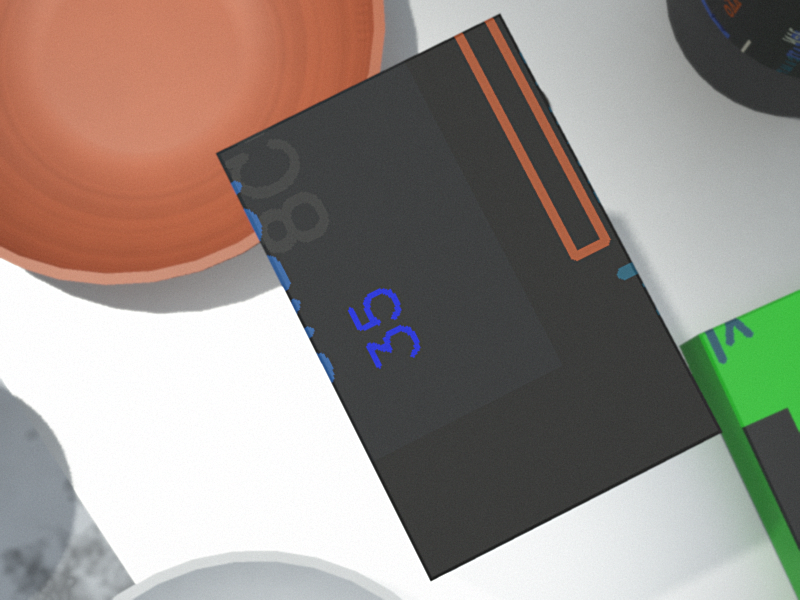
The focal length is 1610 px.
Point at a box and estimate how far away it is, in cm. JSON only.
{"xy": [467, 296], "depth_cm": 31.0}
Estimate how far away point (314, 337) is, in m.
0.31
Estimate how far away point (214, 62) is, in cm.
47.6
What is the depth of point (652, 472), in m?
0.46
